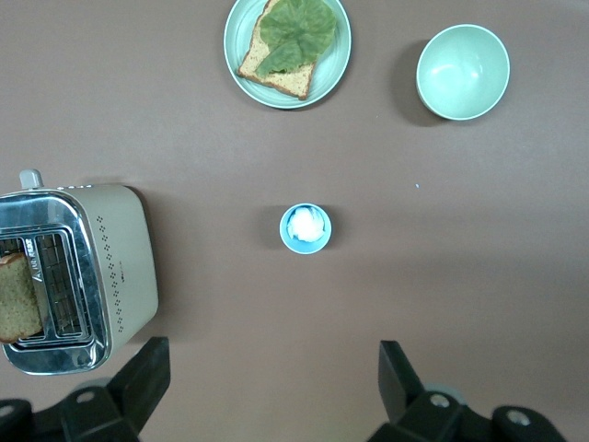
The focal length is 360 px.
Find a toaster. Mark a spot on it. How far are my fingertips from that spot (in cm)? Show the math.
Where the fingertips would meet: pixel (275, 359), depth ≈ 16.4 cm
Toaster: pixel (83, 235), depth ≈ 45.6 cm
Forward = object depth − fingertip depth = 45.6 − 16.4 = 29.2 cm
Right of the fingertips ≈ -26.6 cm
Down from the fingertips ≈ -4.9 cm
Straight-line distance = √(forward² + right² + down²) = √(29.2² + (-26.6)² + (-4.9)²) = 39.8 cm
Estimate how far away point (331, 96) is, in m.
0.583
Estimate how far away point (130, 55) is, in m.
0.584
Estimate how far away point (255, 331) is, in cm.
64.8
